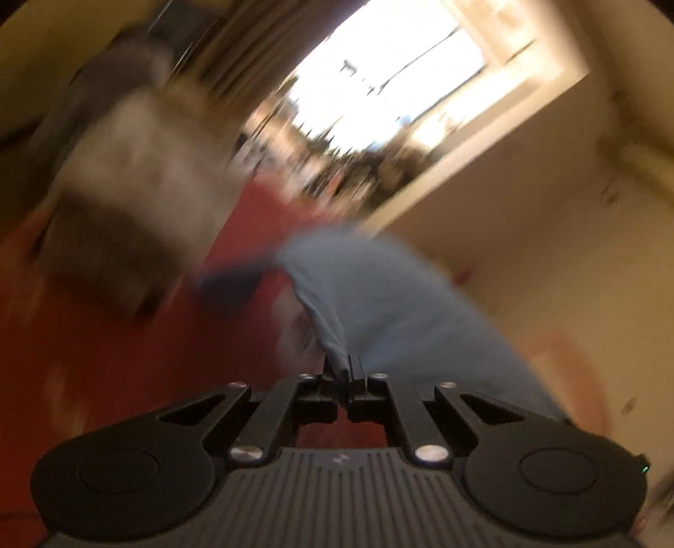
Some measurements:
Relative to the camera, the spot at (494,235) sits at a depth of eighty-one inches.
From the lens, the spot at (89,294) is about thirteen inches away.
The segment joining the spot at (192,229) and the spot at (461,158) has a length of seventy-six inches.
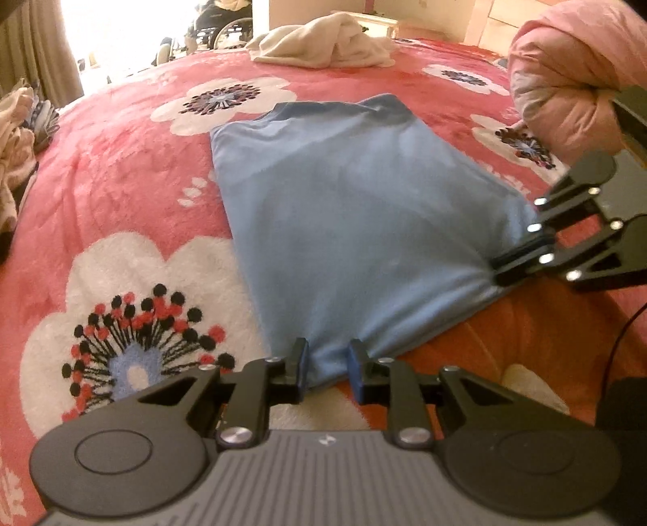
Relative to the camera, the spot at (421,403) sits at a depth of three inches.
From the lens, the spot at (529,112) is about fourteen inches away.
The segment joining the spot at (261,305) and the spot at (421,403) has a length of five inches.
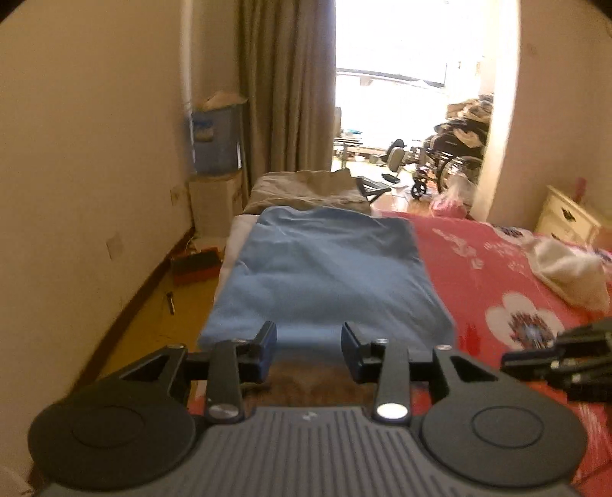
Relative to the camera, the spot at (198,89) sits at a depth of fifty-six inches.
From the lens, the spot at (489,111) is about sixty-six inches away.
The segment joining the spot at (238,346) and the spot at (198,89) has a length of seventy-two inches.
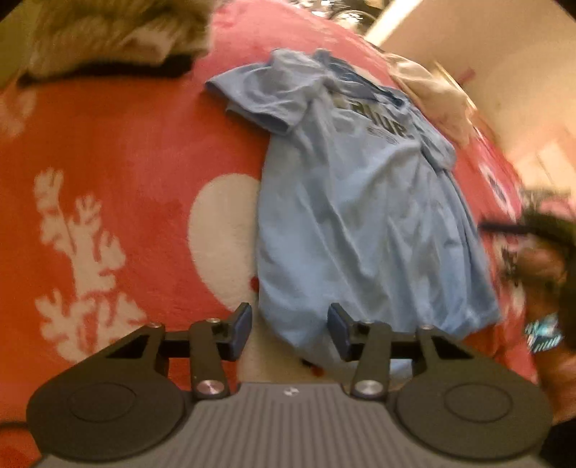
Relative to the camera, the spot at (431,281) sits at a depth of eleven inches.
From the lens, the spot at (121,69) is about seven inches away.
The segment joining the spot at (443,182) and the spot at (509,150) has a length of fifty-five inches.
